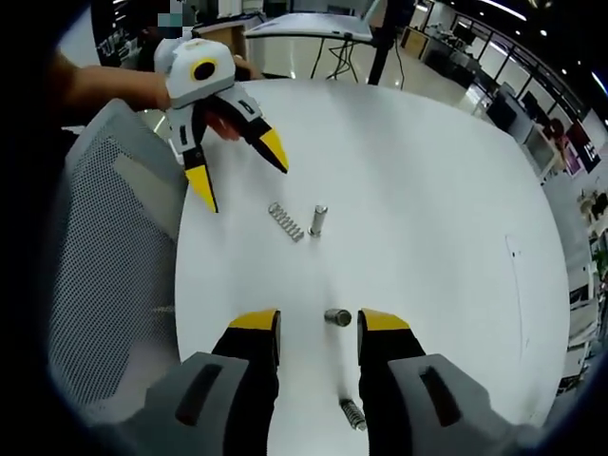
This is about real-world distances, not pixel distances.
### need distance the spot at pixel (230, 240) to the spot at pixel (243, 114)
Around 5.7 inches

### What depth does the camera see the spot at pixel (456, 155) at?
Around 13.5 inches

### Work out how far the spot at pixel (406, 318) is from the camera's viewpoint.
Around 7.9 inches

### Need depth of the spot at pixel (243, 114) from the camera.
Around 7.4 inches

